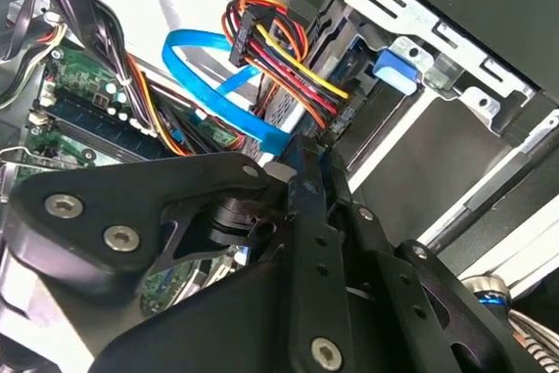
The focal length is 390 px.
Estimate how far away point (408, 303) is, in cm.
8.4
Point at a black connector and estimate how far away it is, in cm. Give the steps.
Pixel: (256, 15)
Endpoints: (237, 67), (263, 5)
Size in the image = √((263 - 237)² + (67 - 5)²) = 67 px
Physical size ≈ 2.6 cm
Distance = focal length · physical size / size in the image = 390 · 2.6 / 67 = 15.1 cm
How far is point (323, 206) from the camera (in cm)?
11.4
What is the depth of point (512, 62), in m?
0.125
